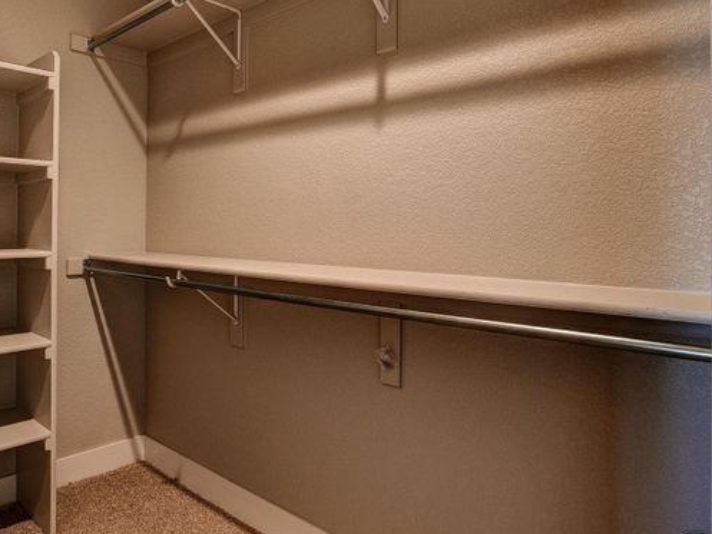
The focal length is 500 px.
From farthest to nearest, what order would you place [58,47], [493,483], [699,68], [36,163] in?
[58,47] > [36,163] > [493,483] > [699,68]

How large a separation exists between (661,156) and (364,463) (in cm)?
118

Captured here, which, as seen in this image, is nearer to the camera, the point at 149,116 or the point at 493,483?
the point at 493,483

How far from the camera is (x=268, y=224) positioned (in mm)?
1852

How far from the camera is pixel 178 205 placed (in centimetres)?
223

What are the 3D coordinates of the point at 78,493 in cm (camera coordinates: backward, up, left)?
(-214, -96, 120)

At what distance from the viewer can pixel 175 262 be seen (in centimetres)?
176

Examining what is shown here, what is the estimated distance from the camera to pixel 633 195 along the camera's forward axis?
44.2 inches

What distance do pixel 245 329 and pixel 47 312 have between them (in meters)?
0.73

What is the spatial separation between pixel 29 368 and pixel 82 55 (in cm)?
138

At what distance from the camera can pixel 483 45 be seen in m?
1.30

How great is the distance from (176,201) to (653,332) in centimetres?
193

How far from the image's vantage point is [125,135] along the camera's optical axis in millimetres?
2286

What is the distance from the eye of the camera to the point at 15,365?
6.60 feet

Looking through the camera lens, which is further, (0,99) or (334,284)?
(0,99)

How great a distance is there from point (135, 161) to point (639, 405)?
2220 millimetres

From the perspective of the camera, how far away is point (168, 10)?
179 centimetres

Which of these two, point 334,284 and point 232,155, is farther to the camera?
point 232,155

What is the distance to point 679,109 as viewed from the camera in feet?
3.46

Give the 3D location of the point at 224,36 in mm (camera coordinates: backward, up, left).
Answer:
(-1942, 953, 547)

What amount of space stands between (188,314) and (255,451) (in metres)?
0.66

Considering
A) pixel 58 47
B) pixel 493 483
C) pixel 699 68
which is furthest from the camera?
pixel 58 47

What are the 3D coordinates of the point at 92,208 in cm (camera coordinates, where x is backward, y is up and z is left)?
(-220, 27, 123)
